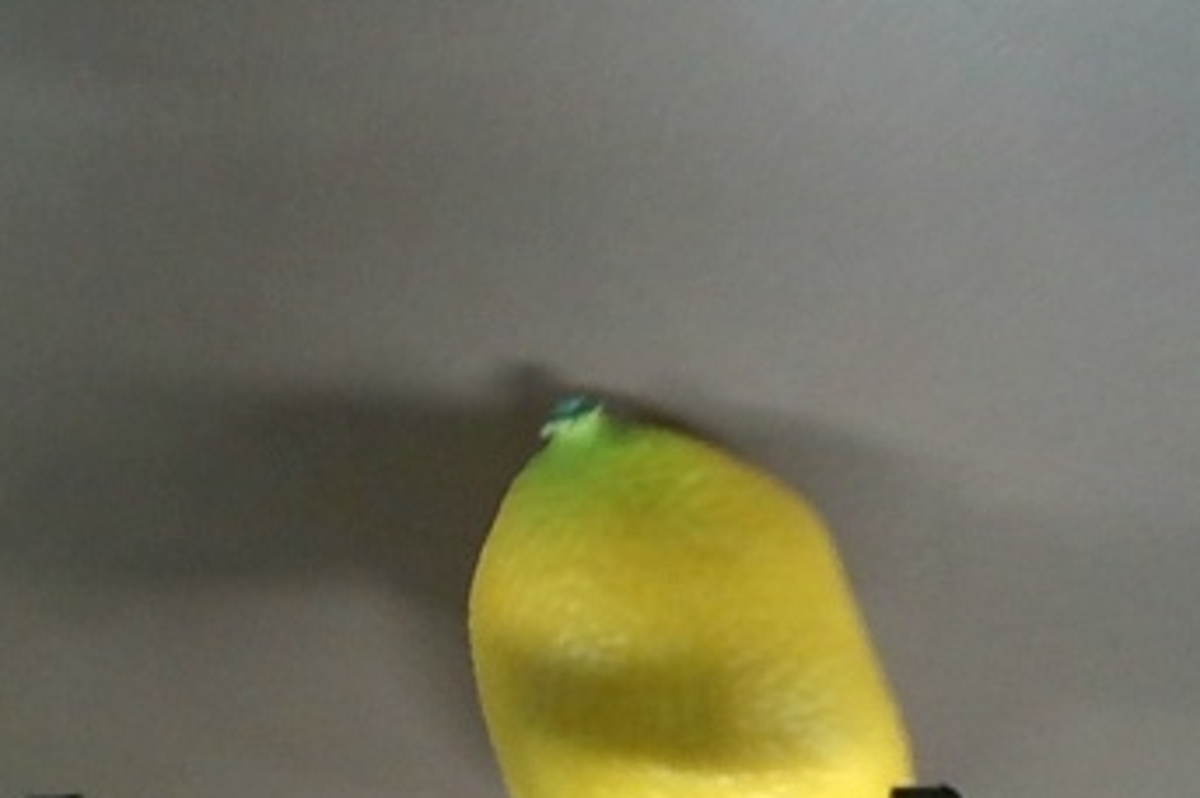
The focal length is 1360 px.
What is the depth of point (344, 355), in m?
0.221
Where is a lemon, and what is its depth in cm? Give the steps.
Position in the image: (687, 698)
Endpoints: (495, 746), (856, 611)
Size in the image = sqrt((856 - 495)**2 + (746 - 611)**2) = 385 px
Real size ~ 5.4 cm
Distance from the camera = focal length * real size / size in the image = 1360 * 5.4 / 385 = 19.1 cm
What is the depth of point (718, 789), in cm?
17.6
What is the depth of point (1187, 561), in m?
0.233
